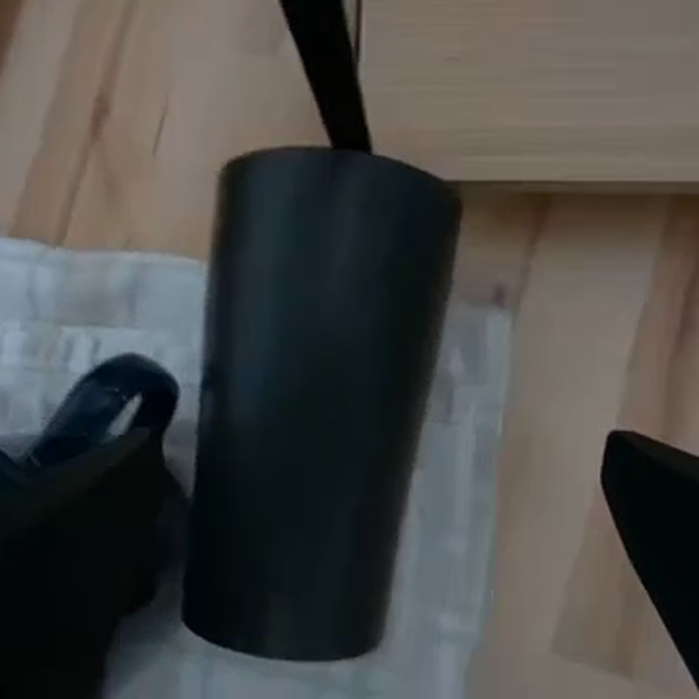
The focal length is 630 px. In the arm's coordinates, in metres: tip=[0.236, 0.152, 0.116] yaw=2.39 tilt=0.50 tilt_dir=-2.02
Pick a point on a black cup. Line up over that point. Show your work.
Black cup: at (319, 406)
Where the gripper would land: (419, 451)
Offset right in the image ≈ -0.026 m
Offset up in the image ≈ 0.013 m
Image right, in the arm's axes = (cos(yaw), sin(yaw)) = (cos(2.39), sin(2.39)) = (-0.731, 0.683)
Image up, in the arm's axes = (-sin(yaw), cos(yaw)) = (-0.683, -0.731)
Move = offset right × image right + offset up × image up = -0.026 × (-0.731, 0.683) + 0.013 × (-0.683, -0.731) = (0.010, -0.027) m
New position = tip + move = (0.236, 0.152) + (0.010, -0.027) = (0.246, 0.125) m
Distance to move = √(0.010² + (-0.027)²) = 0.029 m
Lined up already (within 0.02 m)? 0.029 ≥ 0.02, so no
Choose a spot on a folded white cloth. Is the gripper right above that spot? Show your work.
Folded white cloth: at (6, 319)
Where the gripper would land: (419, 451)
Offset right in the image ≈ -0.162 m
Offset up in the image ≈ 0.052 m
Image right, in the arm's axes = (cos(yaw), sin(yaw)) = (cos(2.39), sin(2.39)) = (-0.731, 0.683)
Image up, in the arm's axes = (-sin(yaw), cos(yaw)) = (-0.683, -0.731)
Move = offset right × image right + offset up × image up = -0.162 × (-0.731, 0.683) + 0.052 × (-0.683, -0.731) = (0.083, -0.149) m
New position = tip + move = (0.236, 0.152) + (0.083, -0.149) = (0.319, 0.003) m
Distance to move = √(0.083² + (-0.149)²) = 0.171 m
Lined up (within 0.02 m)? 0.171 ≥ 0.02, so no
